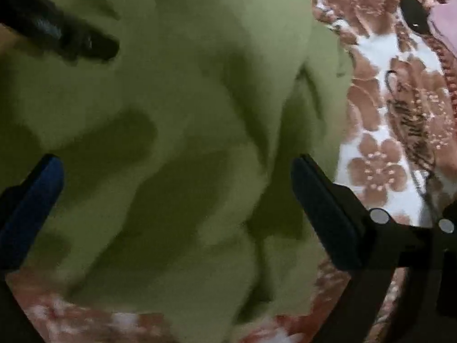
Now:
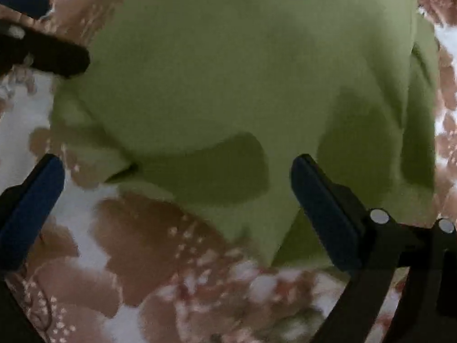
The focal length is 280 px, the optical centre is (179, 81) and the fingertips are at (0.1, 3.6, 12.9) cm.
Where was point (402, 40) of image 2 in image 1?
[275, 66]
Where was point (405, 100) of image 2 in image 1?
[275, 130]
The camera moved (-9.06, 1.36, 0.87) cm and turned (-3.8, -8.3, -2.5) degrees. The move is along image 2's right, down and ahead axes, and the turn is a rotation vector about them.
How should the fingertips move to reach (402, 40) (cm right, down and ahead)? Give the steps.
In image 1: (275, 66)
Lens distortion: too large to triangulate
Depth by eye ≈ 19.1 cm
Right of the camera ≈ 20.1 cm
Down from the camera ≈ -3.7 cm
Offset = (right, down, depth) - fingertips = (20.1, -3.7, 19.1) - (0.1, 3.6, 12.9) = (20.0, -7.3, 6.2) cm
If I closed now, would that point be between the fingertips? no
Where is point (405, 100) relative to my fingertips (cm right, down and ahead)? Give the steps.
In image 1: (275, 130)
Lens distortion: too large to triangulate
Depth by eye ≈ 17.5 cm
Right of the camera ≈ 18.7 cm
Down from the camera ≈ 1.6 cm
Offset = (right, down, depth) - fingertips = (18.7, 1.6, 17.5) - (0.1, 3.6, 12.9) = (18.6, -2.0, 4.6) cm
If I closed now, would that point be between the fingertips? no
